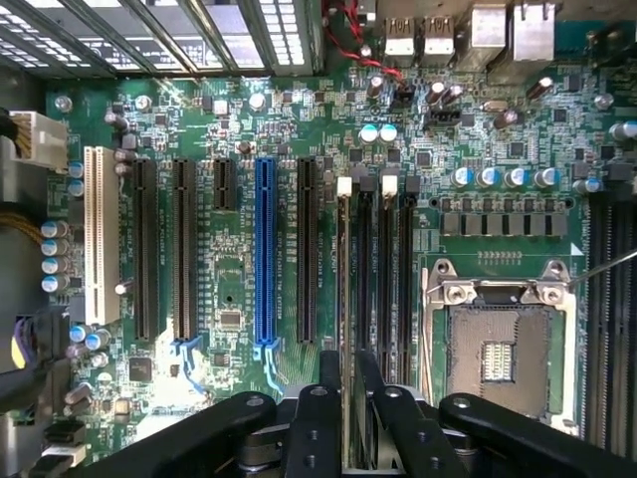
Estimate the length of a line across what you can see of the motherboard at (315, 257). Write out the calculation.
Physical size ≈ 26.8 cm
Edges: (59, 271), (587, 244)
Size in pixels = √((587 − 59)² + (271 − 244)²) = 529 px
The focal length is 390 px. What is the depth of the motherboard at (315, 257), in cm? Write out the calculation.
Distance from the camera = focal length × physical size / size in pixels = 390 × 26.8 / 529 = 19.8 cm
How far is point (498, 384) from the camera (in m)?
0.194
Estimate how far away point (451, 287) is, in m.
0.192
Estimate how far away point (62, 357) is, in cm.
19.5
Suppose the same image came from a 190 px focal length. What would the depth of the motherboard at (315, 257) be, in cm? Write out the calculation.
Distance from the camera = focal length × physical size / size in pixels = 190 × 26.8 / 529 = 9.6 cm
